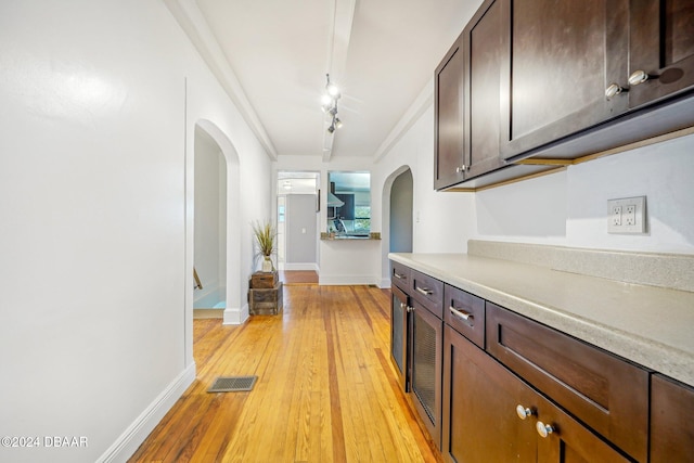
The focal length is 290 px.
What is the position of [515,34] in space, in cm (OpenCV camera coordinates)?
(71, -83, 122)

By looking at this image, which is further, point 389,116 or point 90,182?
point 389,116

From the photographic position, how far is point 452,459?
1196 mm

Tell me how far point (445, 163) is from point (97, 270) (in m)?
1.98

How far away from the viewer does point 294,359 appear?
249 centimetres

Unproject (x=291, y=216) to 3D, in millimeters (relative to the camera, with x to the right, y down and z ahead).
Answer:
(-1584, -431, 8242)

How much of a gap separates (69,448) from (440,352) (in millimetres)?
1489

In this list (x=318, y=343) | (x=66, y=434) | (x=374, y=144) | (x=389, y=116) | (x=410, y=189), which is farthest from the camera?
(x=410, y=189)

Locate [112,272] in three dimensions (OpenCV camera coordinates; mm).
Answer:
(-1059, 186, 1311)

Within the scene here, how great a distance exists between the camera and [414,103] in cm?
320

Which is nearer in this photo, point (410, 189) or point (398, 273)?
point (398, 273)

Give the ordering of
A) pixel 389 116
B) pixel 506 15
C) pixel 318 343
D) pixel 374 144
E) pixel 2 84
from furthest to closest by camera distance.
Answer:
1. pixel 374 144
2. pixel 389 116
3. pixel 318 343
4. pixel 506 15
5. pixel 2 84

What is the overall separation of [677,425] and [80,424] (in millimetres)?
1734

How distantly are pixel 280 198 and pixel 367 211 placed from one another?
3655mm

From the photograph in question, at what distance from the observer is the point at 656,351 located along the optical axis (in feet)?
1.55

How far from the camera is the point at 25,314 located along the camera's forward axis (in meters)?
0.92

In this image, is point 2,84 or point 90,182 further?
point 90,182

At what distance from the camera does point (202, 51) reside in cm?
218

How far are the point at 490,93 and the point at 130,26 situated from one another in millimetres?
1795

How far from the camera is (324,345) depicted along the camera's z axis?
2.79 m

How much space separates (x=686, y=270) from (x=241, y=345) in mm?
2961

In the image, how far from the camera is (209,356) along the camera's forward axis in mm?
2561

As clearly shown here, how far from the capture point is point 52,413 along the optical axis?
39.5 inches
